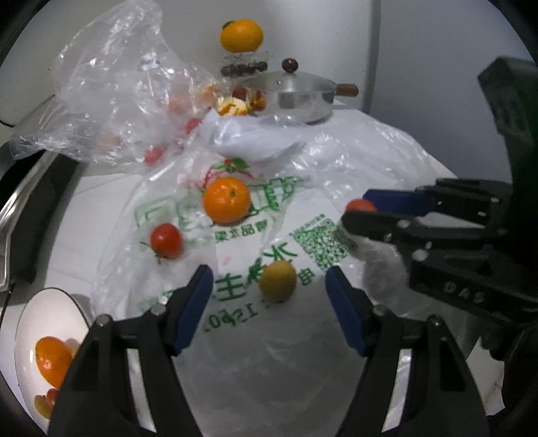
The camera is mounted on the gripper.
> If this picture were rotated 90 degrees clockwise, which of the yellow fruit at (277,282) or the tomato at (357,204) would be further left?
the yellow fruit
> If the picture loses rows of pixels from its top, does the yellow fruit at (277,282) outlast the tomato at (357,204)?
yes
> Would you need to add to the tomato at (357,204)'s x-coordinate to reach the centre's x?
no
